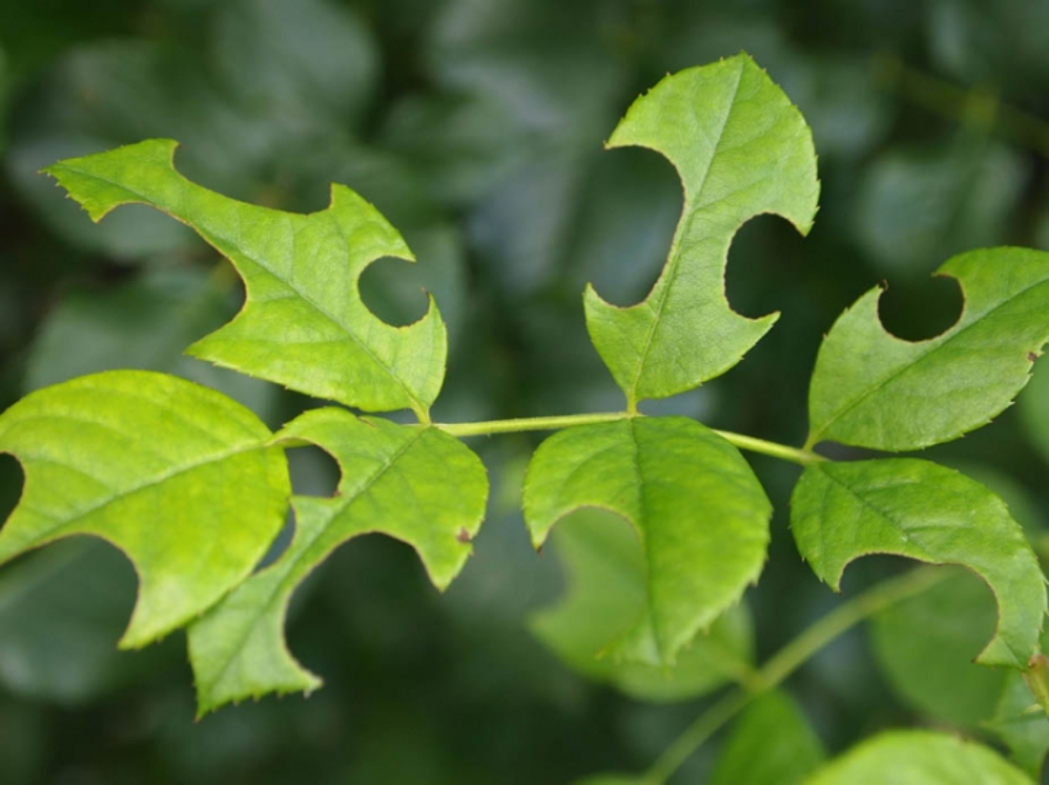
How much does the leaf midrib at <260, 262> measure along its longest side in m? Approximately 0.049 m
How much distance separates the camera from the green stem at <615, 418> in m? Approximately 0.174 m
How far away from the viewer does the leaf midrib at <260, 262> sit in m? Approximately 0.171 m
